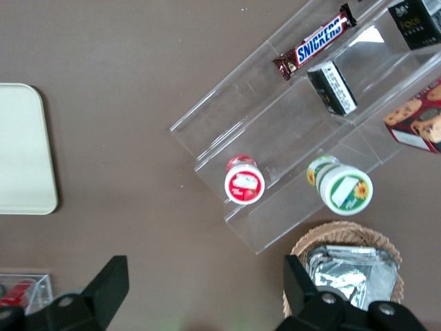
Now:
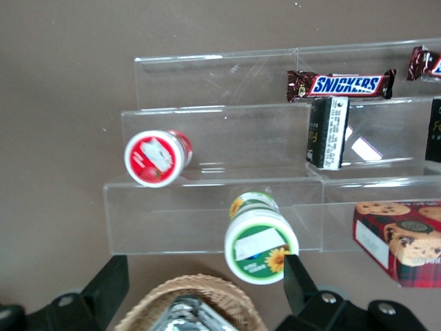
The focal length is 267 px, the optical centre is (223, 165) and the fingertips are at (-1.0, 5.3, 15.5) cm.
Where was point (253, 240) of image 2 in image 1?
[340, 190]
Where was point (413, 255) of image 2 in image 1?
[439, 134]
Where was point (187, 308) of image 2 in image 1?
[320, 255]
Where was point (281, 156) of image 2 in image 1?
[311, 121]
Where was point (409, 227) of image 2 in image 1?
[426, 117]
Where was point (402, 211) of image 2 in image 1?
[416, 106]
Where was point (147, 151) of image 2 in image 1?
[238, 183]
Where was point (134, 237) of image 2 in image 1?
[263, 235]
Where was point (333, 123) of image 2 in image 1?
[333, 83]
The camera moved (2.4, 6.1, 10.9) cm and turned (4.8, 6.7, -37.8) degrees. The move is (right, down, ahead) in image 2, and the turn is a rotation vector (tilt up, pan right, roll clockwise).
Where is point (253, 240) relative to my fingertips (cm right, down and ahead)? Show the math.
In image 1: (340, 190)
Lens distortion: small
With the camera's turn undone = (340, 190) rotated by (-4.8, -6.7, 37.8) degrees = (263, 266)
Disparity in y = 266 - 240 = 26 px
Pixels from centre = 266 - 165 = 101 px
Depth = (focal length × move down - pixels from centre × move ahead) / disparity = (267 × 6.1 - 101 × 10.9) / 26 = (1628.7 - 1100.9) / 26 = 527.8 / 26 = 20.3 cm
Right of the camera = (x - centre x) × depth / focal length = (253 - 223) × 20.3 / 267 = 2.3 cm
Down from the camera = (y - centre y) × depth / focal length = (240 - 165) × 20.3 / 267 = 5.7 cm
Offset = (right, down, depth) - fingertips = (2.3, 5.7, 20.3) - (-1.0, 5.3, 15.5) = (3.3, 0.4, 4.8) cm
Between the fingers? no
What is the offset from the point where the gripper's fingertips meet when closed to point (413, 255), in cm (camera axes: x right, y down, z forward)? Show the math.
In image 1: (439, 134)
Lens distortion: small
With the camera's turn undone = (439, 134) rotated by (-4.8, -6.7, 37.8) degrees = (365, 277)
Disparity in x = 365 - 413 = -48 px
Pixels from centre = 365 - 223 = 142 px
Depth = (focal length × move right - pixels from centre × move ahead) / disparity = (267 × 2.4 - 142 × 10.9) / (-48) = (640.8 - 1547.8) / (-48) = -907 / (-48) = 18.9 cm
Right of the camera ≈ 13.7 cm
Down from the camera ≈ 6.4 cm
Offset = (right, down, depth) - fingertips = (13.7, 6.4, 18.9) - (-1.0, 5.3, 15.5) = (14.7, 1.1, 3.4) cm
Between the fingers? no
